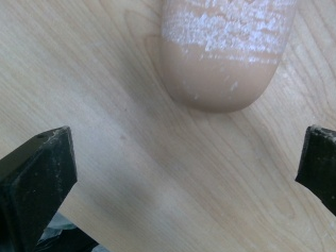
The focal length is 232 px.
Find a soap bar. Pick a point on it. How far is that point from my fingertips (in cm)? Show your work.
Where the fingertips would meet: pixel (192, 141), depth ≈ 11.2 cm
Soap bar: pixel (228, 50), depth ≈ 8.1 cm
Forward = object depth - fingertip depth = 8.1 - 11.2 = -3.1 cm
Right of the fingertips ≈ 1.0 cm
Down from the fingertips ≈ -3.3 cm
Distance = √(forward² + right² + down²) = √((-3.1)² + 1.0² + (-3.3)²) = 4.6 cm
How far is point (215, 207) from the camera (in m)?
0.16
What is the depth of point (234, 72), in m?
0.09
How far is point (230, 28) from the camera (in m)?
0.08
